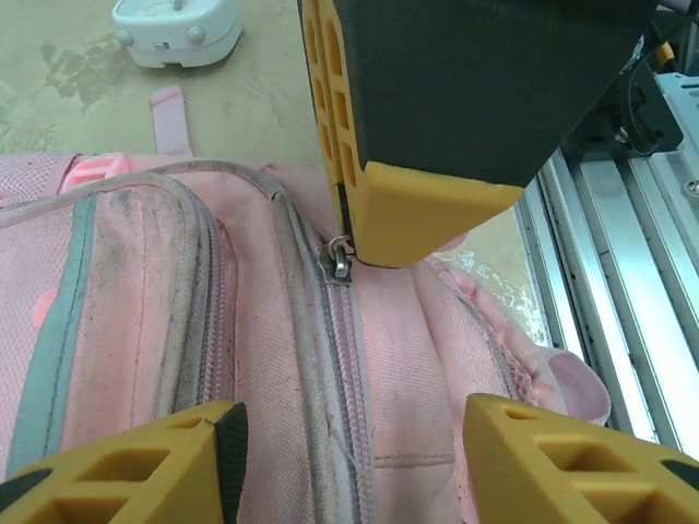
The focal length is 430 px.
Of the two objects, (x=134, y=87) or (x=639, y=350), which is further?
(x=134, y=87)

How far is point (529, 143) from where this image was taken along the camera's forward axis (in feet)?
0.23

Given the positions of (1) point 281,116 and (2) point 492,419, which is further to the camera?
(1) point 281,116

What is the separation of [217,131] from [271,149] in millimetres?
49

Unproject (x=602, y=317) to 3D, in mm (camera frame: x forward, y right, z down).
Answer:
(229, 138, 30)

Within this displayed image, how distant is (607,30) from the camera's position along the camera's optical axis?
6.2 cm

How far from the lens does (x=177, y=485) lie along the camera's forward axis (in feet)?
0.20

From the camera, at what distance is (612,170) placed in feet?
0.89

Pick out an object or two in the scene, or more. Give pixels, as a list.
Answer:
- backpack [143,284]

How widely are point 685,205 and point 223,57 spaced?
357mm

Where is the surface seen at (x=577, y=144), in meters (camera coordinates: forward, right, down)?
(0.268, 0.146, -0.074)

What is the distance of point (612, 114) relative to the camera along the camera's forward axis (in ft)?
0.91

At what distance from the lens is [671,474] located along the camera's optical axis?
5.9 cm

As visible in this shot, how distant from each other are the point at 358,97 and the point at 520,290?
0.20 metres

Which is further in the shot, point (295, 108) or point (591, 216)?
point (295, 108)

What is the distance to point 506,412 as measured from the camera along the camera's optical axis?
0.265ft

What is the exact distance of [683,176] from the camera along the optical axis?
0.26 m

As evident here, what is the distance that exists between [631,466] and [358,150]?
0.06 metres
